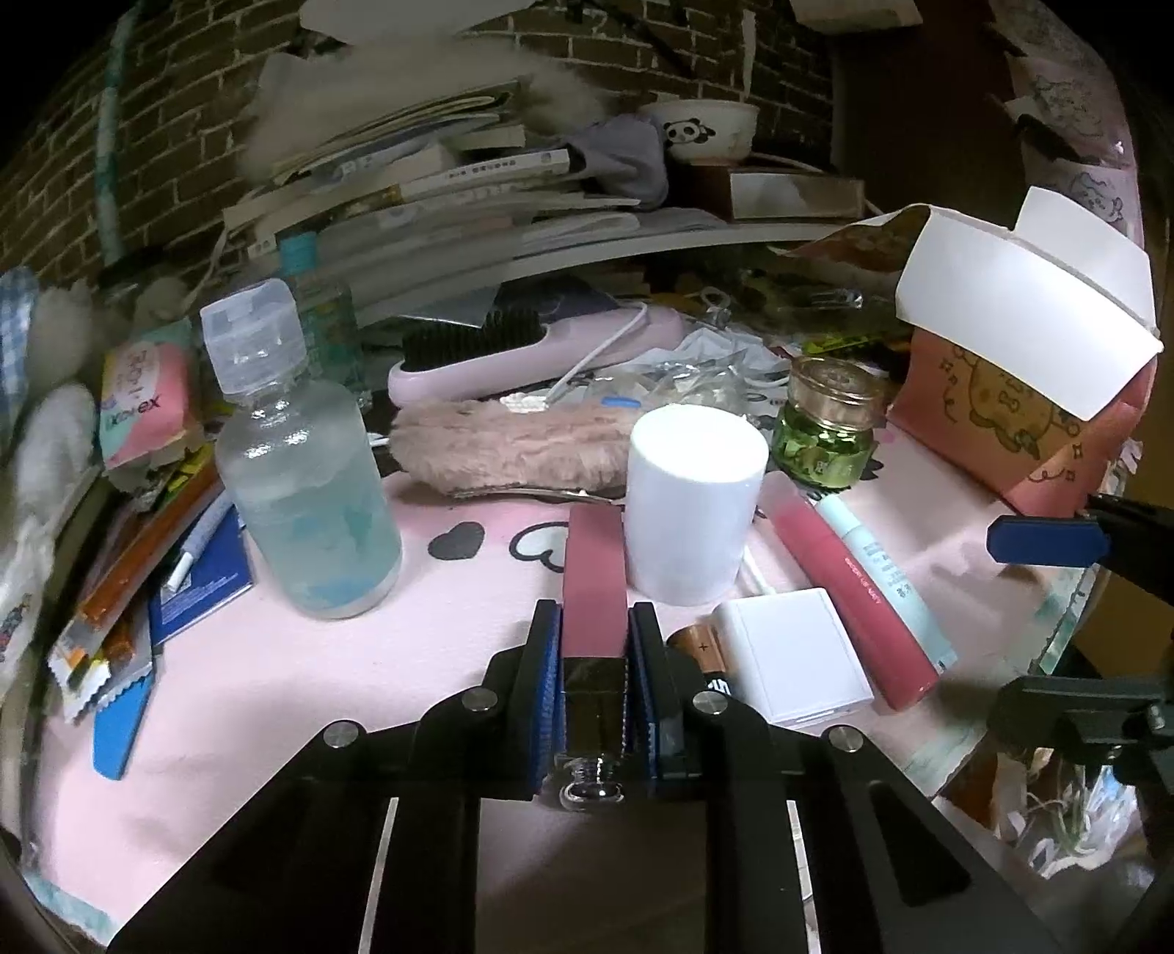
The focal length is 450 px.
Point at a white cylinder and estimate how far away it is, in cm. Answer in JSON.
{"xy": [695, 461], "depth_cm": 11.4}
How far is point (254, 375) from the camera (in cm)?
8.7
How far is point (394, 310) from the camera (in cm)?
22.5
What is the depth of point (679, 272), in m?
0.379
